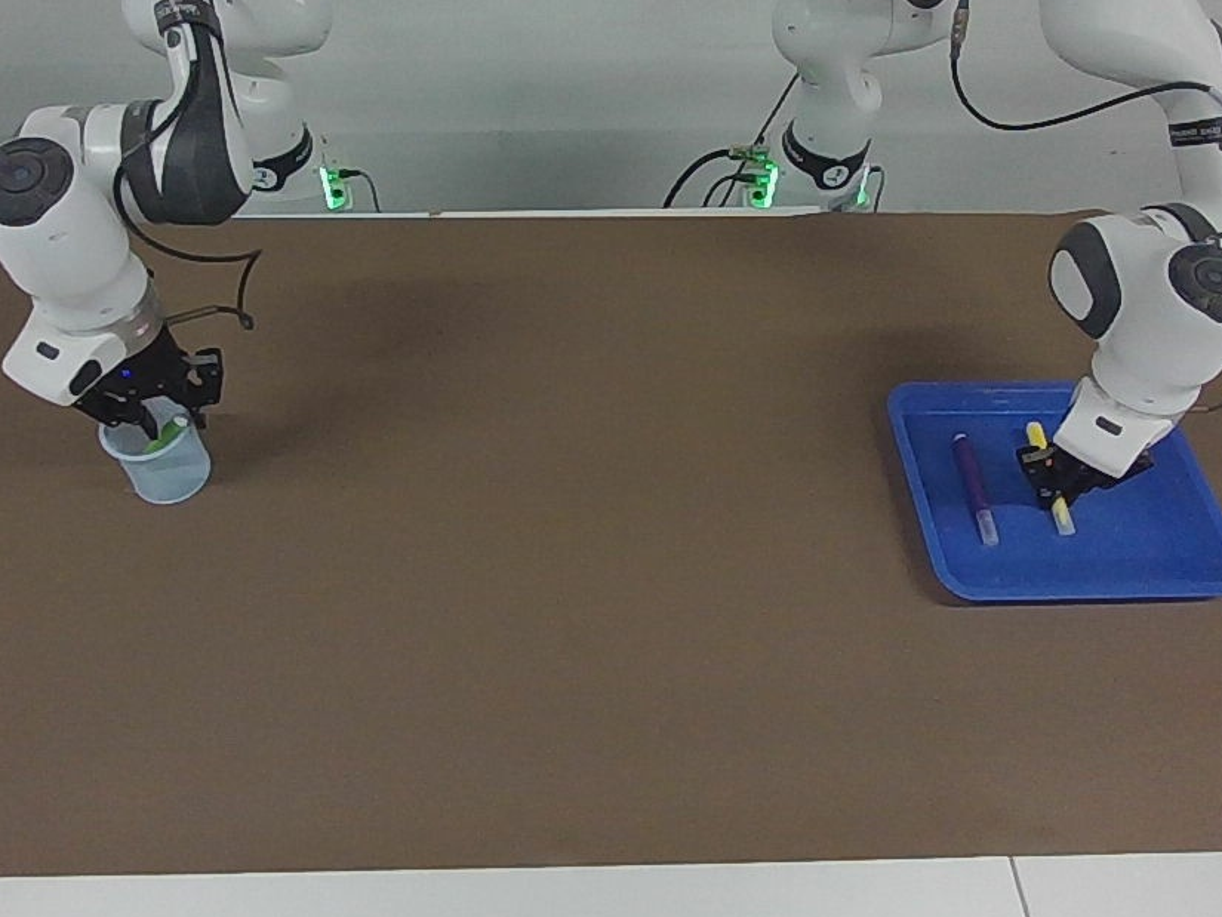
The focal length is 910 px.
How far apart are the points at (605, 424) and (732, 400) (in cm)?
15.6
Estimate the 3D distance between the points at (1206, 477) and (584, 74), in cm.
126.2
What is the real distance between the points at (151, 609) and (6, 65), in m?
1.32
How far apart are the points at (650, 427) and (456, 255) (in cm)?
36.3
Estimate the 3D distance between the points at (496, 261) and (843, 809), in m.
0.75
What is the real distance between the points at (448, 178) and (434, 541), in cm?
121.3
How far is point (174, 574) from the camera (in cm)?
93.6
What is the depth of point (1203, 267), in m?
0.72
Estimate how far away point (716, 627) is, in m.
0.91
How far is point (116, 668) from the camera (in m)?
0.88
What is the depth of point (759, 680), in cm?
88.2
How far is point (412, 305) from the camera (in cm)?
115.0
